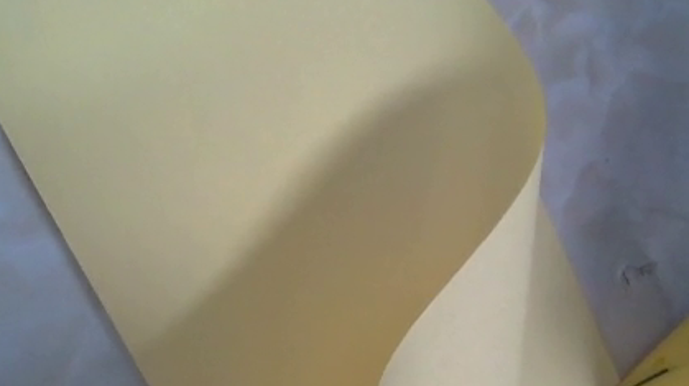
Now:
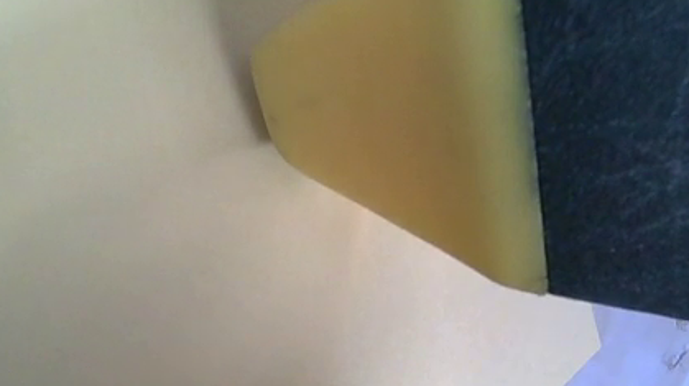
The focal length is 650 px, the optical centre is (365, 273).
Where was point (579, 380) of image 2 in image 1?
out of view
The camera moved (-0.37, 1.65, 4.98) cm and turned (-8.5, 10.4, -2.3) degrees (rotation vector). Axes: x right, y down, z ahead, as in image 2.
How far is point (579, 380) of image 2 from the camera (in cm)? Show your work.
Same point in image 1: out of view, so can't triangulate
Depth by eye ≈ 13.3 cm
